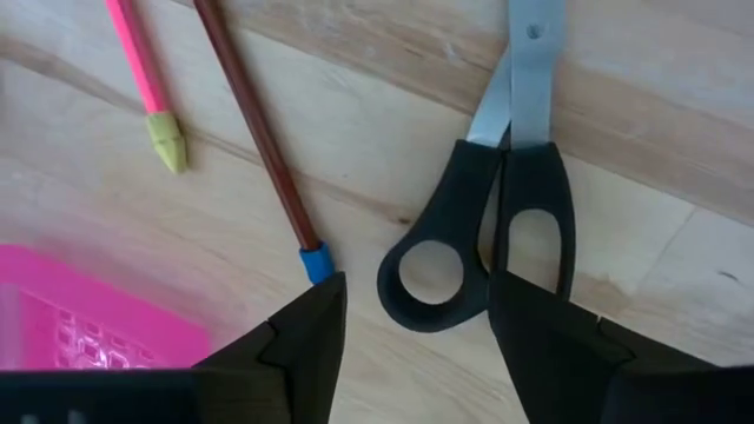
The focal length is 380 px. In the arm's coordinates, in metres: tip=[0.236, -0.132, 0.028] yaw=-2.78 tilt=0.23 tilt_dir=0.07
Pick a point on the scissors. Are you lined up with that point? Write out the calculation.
Scissors: pixel (507, 146)
Spot straight below the gripper: (426, 246)
Gap right in the image ≈ 0.025 m
Gap up in the image ≈ 0.035 m
Image right, in the arm's axes = (cos(yaw), sin(yaw)) = (cos(-2.78), sin(-2.78)) = (-0.935, -0.354)
Image up, in the arm's axes = (-sin(yaw), cos(yaw)) = (0.354, -0.935)
Move = gap right × image right + gap up × image up = 0.025 × (-0.935, -0.354) + 0.035 × (0.354, -0.935) = (-0.011, -0.042) m
Target = tip + move = (0.236, -0.132) + (-0.011, -0.042) = (0.225, -0.174) m
Length of the move = √((-0.011)² + (-0.042)²) = 0.043 m
Lined up (within 0.02 m)? 0.043 ≥ 0.02, so no
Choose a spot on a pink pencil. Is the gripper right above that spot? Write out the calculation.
Pink pencil: pixel (169, 141)
Spot straight below the gripper: (426, 246)
Gap right in the image ≈ -0.104 m
Gap up in the image ≈ 0.035 m
Image right, in the arm's axes = (cos(yaw), sin(yaw)) = (cos(-2.78), sin(-2.78)) = (-0.935, -0.354)
Image up, in the arm's axes = (-sin(yaw), cos(yaw)) = (0.354, -0.935)
Move = gap right × image right + gap up × image up = -0.104 × (-0.935, -0.354) + 0.035 × (0.354, -0.935) = (0.110, 0.004) m
Target = tip + move = (0.236, -0.132) + (0.110, 0.004) = (0.346, -0.128) m
Length of the move = √(0.110² + 0.004²) = 0.110 m
Lined up (within 0.02 m)? 0.110 ≥ 0.02, so no
